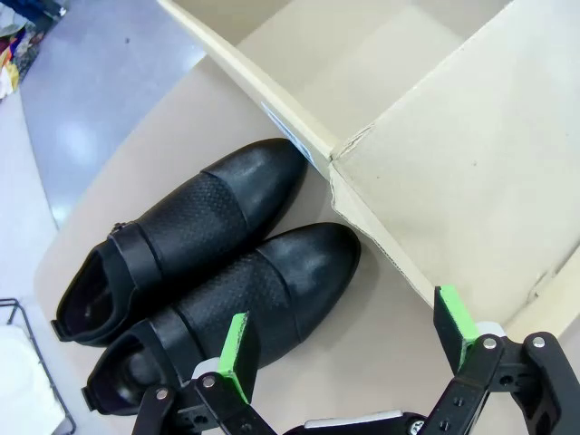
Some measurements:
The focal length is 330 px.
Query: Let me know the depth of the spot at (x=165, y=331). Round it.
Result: 21 cm
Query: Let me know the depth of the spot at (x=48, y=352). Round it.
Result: 158 cm
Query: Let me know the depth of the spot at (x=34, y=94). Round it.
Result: 194 cm
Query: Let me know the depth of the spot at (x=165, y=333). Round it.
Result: 21 cm
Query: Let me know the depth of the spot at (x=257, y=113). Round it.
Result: 31 cm
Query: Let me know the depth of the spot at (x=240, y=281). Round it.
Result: 24 cm
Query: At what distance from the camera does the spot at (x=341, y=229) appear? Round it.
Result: 26 cm
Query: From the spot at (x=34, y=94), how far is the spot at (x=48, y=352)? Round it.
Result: 197 cm
